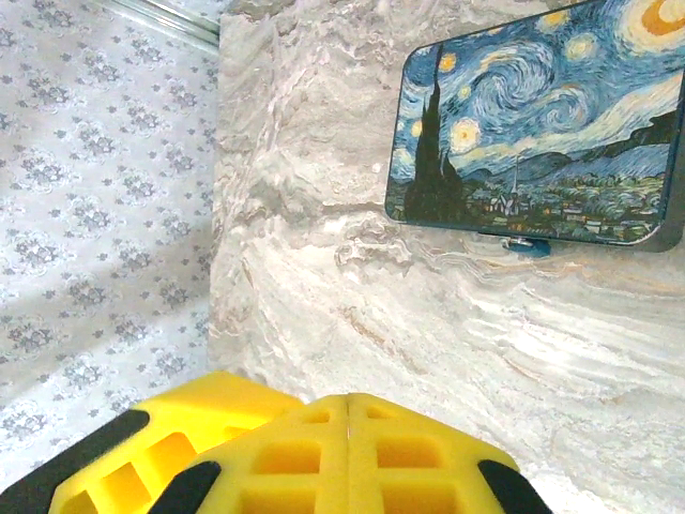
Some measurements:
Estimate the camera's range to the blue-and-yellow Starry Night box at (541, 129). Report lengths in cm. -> Approximately 23.5 centimeters.
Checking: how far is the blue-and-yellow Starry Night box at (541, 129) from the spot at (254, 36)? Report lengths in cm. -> roughly 52.5 centimeters
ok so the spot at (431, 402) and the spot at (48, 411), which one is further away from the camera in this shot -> The spot at (48, 411), it's more distant.
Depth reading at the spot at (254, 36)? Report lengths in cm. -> Around 62.1 centimeters.
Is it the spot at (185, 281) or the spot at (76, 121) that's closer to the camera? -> The closer one is the spot at (76, 121).
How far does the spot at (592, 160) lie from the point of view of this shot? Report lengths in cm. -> 21.6 centimeters.
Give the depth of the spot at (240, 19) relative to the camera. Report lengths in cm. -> Roughly 65.8 centimeters.
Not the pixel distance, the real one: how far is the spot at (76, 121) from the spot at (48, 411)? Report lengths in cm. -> Looks like 42.1 centimeters.
